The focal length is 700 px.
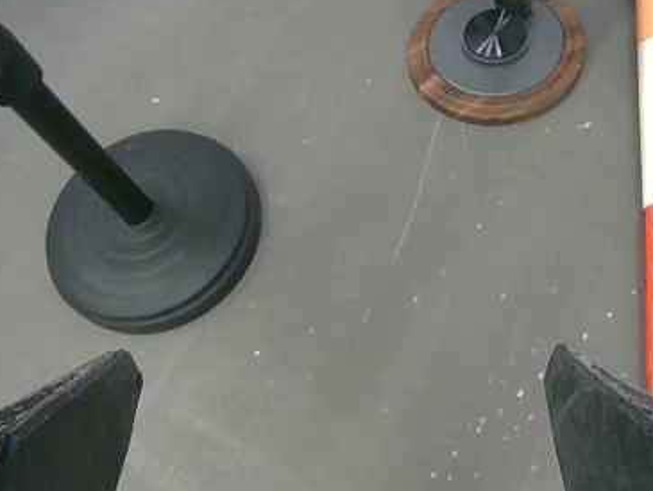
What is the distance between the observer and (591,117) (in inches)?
13.81

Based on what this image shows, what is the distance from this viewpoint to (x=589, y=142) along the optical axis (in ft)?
1.131

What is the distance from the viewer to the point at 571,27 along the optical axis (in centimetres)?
36.8

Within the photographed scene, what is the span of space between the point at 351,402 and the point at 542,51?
0.672ft

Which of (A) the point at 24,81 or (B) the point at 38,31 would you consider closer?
(A) the point at 24,81

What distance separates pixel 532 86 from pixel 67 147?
0.224 meters

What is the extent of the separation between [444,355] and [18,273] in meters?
0.228

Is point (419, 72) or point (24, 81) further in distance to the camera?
point (419, 72)

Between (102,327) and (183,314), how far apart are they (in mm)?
46

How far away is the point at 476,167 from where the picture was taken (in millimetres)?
351

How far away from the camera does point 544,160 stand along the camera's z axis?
0.345 meters

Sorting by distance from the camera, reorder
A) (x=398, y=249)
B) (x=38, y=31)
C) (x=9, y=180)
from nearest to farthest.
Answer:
(x=398, y=249), (x=9, y=180), (x=38, y=31)

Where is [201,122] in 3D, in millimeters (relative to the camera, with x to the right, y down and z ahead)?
(-69, -68, 397)

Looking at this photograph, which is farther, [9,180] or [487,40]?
[9,180]

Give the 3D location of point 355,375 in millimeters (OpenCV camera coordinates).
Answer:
(13, 59, 317)

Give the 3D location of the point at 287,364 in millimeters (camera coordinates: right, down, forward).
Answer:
(-18, 55, 325)

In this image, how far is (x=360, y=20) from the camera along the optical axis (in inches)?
16.06

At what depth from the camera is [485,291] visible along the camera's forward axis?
32.2 cm

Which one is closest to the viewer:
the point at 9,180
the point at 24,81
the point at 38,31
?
the point at 24,81

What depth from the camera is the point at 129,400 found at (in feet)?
0.474

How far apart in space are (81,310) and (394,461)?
0.557 ft

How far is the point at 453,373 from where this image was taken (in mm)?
308

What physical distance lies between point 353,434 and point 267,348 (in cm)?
5.8
